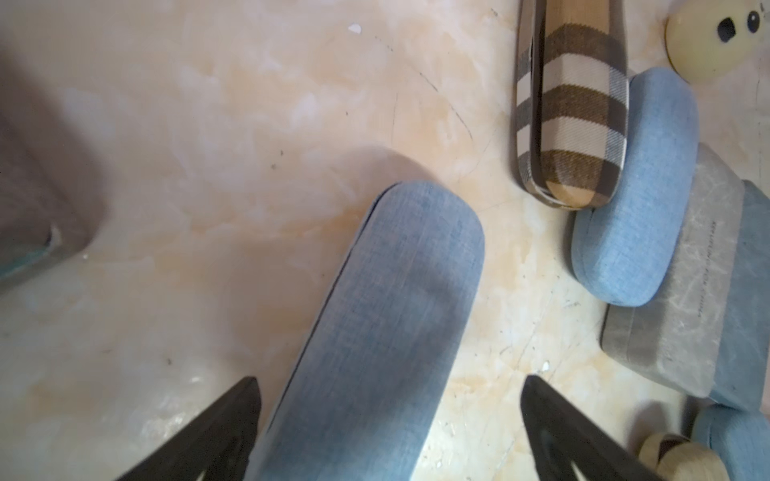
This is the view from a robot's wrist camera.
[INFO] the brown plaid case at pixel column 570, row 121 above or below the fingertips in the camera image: above
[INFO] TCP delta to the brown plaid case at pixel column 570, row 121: right: 3.8 inches, up: 3.0 inches, forward: 3.6 inches
